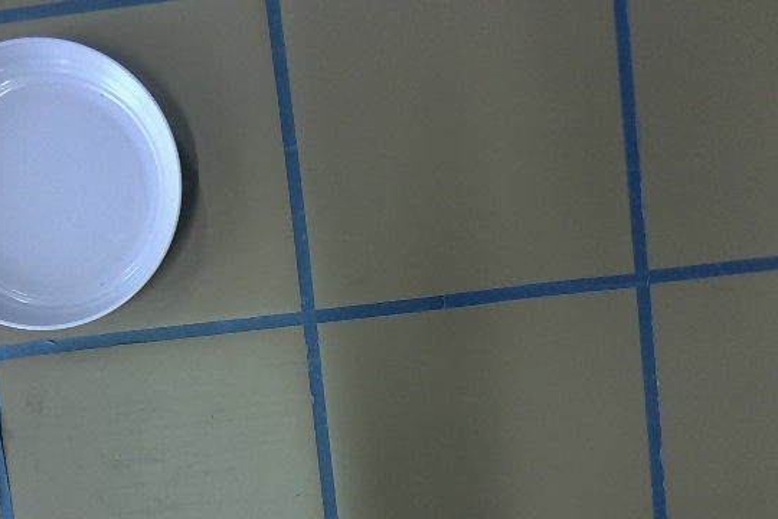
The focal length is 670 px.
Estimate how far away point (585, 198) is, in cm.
47.2
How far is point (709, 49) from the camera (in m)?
0.464
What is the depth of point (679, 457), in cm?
48.2
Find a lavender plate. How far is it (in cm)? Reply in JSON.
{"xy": [41, 180], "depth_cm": 47.6}
